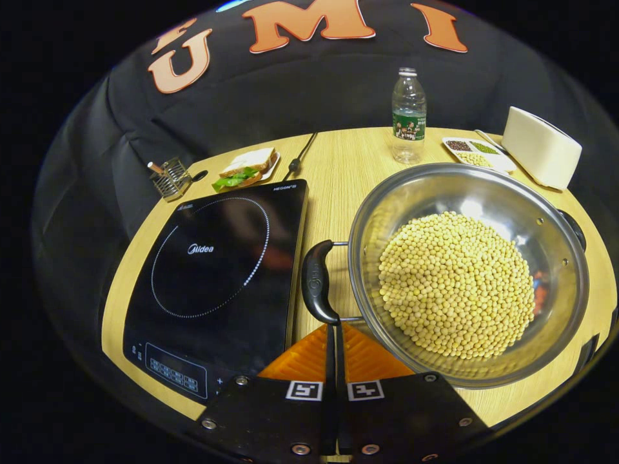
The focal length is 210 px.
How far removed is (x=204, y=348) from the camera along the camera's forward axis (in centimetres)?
14.8

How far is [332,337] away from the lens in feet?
0.387

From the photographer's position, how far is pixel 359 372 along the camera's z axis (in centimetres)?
7.7

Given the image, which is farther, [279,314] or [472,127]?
[472,127]

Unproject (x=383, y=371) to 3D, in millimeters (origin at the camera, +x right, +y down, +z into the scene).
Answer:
(34, 77, 75)

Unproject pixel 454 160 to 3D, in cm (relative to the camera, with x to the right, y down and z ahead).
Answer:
(30.0, -17.7, 33.7)

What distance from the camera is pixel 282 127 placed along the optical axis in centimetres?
59.5

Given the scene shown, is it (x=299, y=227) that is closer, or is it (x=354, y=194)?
(x=299, y=227)

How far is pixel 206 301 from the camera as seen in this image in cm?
18.2

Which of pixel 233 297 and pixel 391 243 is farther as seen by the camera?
pixel 391 243

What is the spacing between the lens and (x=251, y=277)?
0.193 metres

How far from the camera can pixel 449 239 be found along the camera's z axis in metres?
0.209

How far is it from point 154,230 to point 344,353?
48.7cm

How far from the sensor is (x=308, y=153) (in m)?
0.454

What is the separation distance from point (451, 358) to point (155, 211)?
0.666 metres

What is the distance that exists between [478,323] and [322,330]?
15.7 cm

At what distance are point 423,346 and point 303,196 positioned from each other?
231 mm

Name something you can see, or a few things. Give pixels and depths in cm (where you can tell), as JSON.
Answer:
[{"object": "wooden table", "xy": [344, 161], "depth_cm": 39.7}, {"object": "cable", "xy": [296, 161]}, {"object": "steel pot", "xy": [467, 193], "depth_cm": 21.4}, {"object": "black induction cooktop", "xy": [215, 258], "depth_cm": 21.7}, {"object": "white box-like appliance", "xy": [541, 154]}, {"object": "plate", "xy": [271, 168], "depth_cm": 40.4}]
